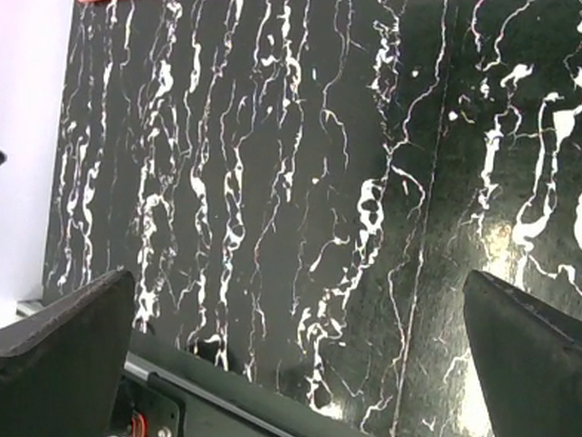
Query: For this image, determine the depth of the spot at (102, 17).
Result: 75.6 cm.
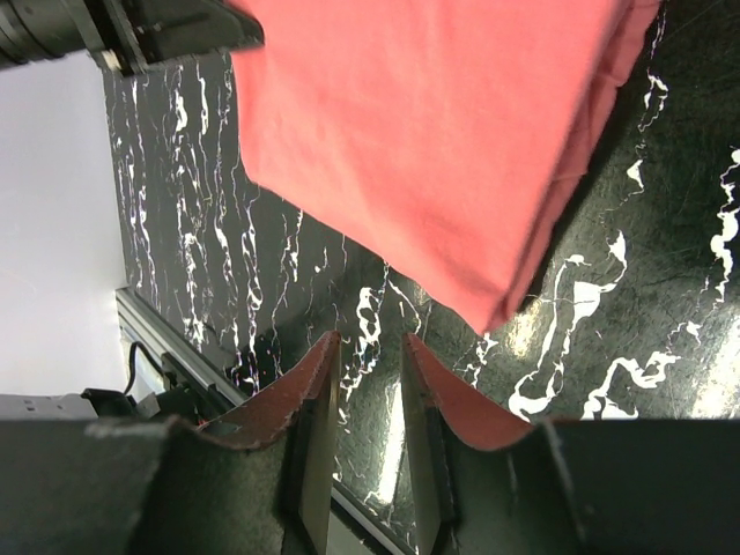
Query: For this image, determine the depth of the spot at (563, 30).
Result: 17.2 cm.
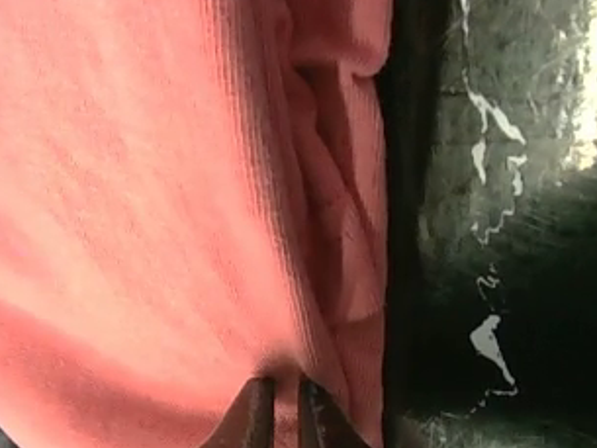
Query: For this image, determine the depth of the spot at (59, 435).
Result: 18.0 cm.
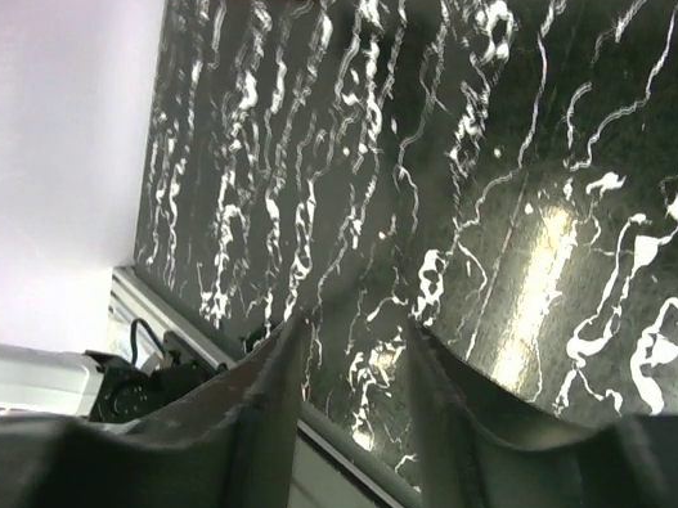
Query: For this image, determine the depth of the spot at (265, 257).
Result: 56.6 cm.
